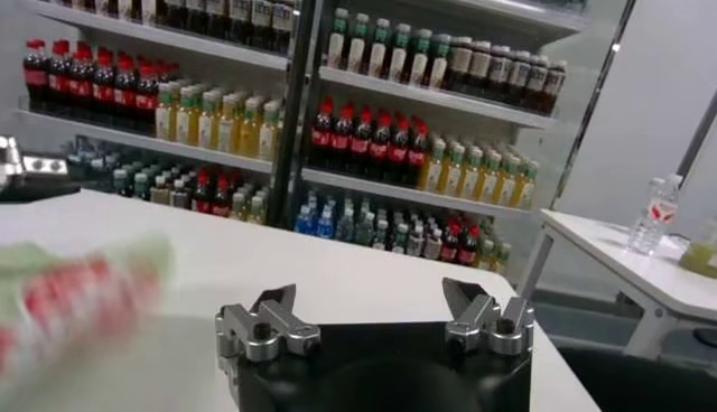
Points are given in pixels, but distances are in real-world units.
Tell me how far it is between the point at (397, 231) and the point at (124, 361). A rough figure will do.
About 1.2 m
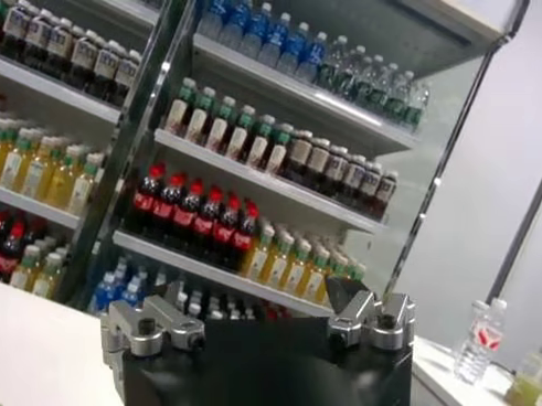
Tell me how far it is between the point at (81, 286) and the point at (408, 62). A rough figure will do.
About 1.4 m
